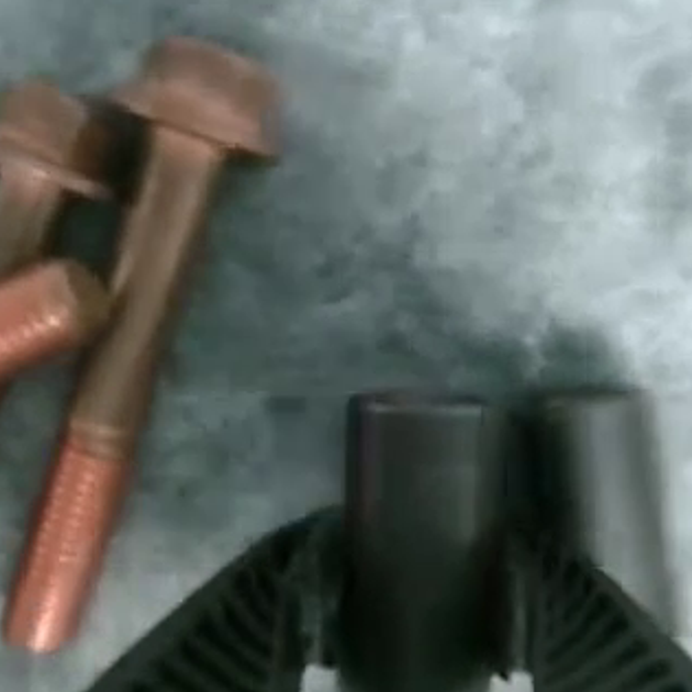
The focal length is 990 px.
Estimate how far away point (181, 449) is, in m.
0.12
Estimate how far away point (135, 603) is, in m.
0.12
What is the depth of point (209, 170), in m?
0.11
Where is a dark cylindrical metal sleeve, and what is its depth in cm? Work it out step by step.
Location: (418, 609)
Opposite edges: (343, 552), (499, 561)
Span in the image = sqrt((499 - 343)^2 + (561 - 552)^2) = 156 px
True span ≈ 1.7 cm
Depth = focal length * true span / span in the image = 990 * 1.7 / 156 = 10.8 cm
